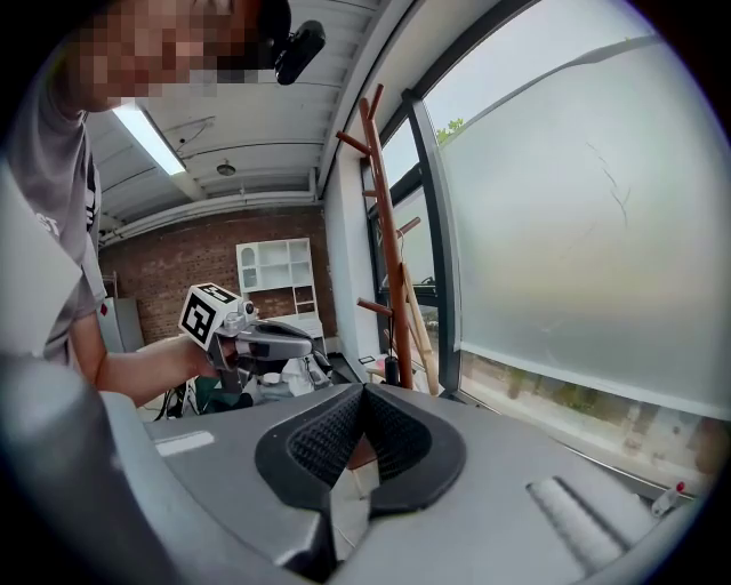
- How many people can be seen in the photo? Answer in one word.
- One
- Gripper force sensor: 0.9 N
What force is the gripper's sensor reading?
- The gripper's force sensor reads 0.9 N.
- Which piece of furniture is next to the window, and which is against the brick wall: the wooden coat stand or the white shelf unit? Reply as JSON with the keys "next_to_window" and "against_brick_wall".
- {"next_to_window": "wooden coat stand", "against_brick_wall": "white shelf unit"}
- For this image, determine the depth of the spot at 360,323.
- 1.8 m
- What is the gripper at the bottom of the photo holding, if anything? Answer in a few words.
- Nothing that can be seen
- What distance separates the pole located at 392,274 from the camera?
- 0.4 m
